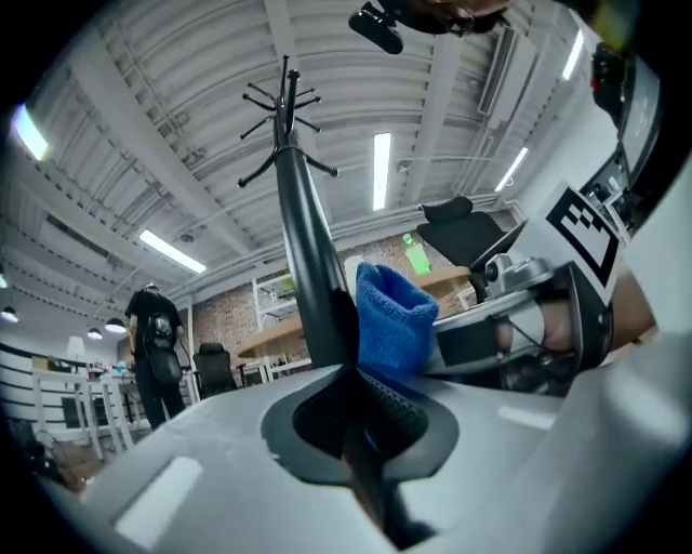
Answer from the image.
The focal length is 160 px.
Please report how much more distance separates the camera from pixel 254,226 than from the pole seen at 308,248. 244 cm.
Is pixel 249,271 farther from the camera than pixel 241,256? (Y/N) Y.
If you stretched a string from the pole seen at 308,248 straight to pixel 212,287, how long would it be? 423 cm.
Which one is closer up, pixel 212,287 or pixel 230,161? Pixel 230,161.
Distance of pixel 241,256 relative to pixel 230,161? 162 cm.
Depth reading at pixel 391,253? 310 cm.
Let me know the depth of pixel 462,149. 214 cm.
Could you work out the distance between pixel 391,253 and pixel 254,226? 262 cm.
